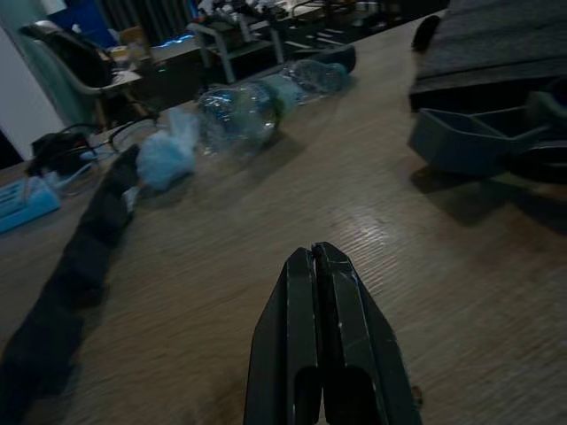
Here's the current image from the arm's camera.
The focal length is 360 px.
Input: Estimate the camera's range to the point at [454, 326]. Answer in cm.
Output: ~16.2 cm.
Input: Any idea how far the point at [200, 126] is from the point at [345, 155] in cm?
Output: ~13.6 cm.
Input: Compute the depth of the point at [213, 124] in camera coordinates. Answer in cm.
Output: ~32.7 cm.
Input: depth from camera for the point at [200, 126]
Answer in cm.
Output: ~33.4 cm.
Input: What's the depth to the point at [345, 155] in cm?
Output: ~30.3 cm.
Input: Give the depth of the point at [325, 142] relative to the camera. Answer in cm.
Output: ~32.9 cm.
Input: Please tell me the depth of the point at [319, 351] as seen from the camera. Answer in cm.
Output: ~7.0 cm.
